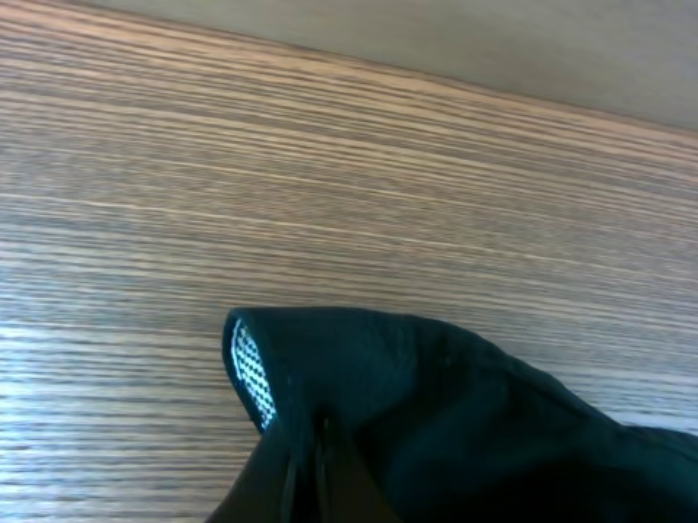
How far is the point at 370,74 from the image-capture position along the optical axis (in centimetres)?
16.7

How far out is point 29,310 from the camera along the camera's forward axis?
0.369 ft

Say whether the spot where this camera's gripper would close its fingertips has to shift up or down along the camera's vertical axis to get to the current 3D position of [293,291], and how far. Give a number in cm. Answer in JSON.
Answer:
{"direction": "up", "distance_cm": 2.6}

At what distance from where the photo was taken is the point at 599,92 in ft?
0.593

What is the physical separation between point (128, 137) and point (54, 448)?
86mm

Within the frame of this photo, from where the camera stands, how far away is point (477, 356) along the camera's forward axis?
0.140 meters

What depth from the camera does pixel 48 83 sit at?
134 millimetres

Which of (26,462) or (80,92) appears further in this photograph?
(80,92)

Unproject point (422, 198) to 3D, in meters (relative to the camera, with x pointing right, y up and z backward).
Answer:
(0.023, 0.021, -0.156)

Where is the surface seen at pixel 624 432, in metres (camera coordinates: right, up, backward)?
(0.081, -0.051, -0.145)

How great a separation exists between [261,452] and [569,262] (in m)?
0.129

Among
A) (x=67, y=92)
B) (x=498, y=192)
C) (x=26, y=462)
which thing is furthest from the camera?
(x=498, y=192)

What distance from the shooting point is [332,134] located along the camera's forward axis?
15.5 centimetres

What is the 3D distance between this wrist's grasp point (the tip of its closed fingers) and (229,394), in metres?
0.033

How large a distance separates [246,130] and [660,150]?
0.161 m

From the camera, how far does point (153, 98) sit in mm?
142

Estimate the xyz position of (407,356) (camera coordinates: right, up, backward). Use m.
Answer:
(0.016, -0.027, -0.135)

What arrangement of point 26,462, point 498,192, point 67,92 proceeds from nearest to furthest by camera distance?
point 26,462
point 67,92
point 498,192

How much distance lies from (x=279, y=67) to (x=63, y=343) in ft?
0.357

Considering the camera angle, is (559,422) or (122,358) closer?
(122,358)

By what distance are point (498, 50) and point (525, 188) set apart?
0.047 meters

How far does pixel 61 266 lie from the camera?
4.65 inches

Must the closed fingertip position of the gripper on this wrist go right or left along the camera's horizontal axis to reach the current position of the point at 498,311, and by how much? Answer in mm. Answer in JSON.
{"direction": "right", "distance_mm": 54}

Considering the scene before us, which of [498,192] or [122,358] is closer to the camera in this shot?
[122,358]

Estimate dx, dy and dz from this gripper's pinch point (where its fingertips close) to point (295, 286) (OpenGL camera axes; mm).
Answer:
(-7, 27, -39)

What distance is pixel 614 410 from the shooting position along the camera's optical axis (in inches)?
5.82

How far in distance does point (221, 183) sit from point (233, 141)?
0.050 ft
